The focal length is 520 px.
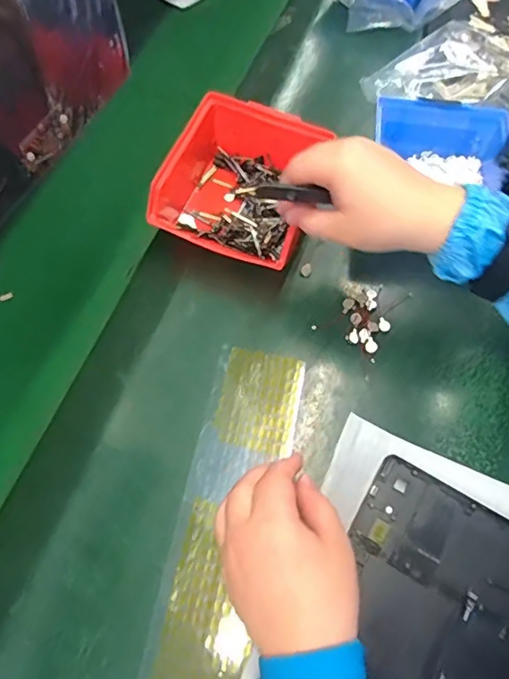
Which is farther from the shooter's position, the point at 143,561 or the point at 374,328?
the point at 374,328

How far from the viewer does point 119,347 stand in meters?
0.430

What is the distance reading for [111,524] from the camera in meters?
0.377

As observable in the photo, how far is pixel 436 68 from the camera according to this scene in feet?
1.720

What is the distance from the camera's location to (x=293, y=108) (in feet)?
1.836

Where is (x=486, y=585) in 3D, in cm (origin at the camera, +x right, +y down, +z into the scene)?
(15.8, 16.7, 34.0)

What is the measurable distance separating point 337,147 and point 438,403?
0.210m

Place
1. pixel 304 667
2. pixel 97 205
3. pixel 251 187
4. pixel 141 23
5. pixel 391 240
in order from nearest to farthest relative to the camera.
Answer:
pixel 304 667
pixel 391 240
pixel 251 187
pixel 97 205
pixel 141 23

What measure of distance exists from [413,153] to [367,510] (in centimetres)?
34.8

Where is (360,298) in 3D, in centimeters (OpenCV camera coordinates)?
(9.3, -3.6, 44.1)

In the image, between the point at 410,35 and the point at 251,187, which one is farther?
the point at 410,35

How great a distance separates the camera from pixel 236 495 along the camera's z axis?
1.065 ft

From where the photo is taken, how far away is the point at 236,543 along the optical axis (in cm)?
29.3

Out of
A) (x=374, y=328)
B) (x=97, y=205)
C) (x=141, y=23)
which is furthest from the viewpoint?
(x=141, y=23)

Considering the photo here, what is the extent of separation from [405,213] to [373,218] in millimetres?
21

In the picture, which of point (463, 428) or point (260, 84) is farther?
point (260, 84)

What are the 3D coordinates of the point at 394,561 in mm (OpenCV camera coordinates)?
(97, 152, 348)

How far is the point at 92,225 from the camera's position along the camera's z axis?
557mm

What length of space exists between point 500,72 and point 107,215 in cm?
44.4

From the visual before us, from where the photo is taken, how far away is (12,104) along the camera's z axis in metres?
0.269

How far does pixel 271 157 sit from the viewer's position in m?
0.481

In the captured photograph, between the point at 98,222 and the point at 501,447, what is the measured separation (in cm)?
44.4

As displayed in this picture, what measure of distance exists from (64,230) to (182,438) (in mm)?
267
